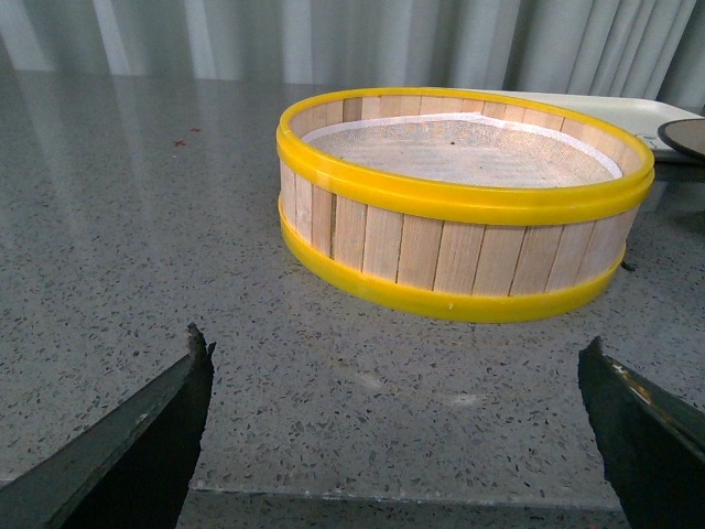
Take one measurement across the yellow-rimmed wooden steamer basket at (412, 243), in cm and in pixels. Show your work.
True size ~ 18.3 cm
Edges: (281, 182), (630, 226)
Size in the image = sqrt((630 - 281)**2 + (226 - 182)**2) = 352 px
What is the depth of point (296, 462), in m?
0.15
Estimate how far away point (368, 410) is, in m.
0.17
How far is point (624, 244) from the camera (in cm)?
23.3
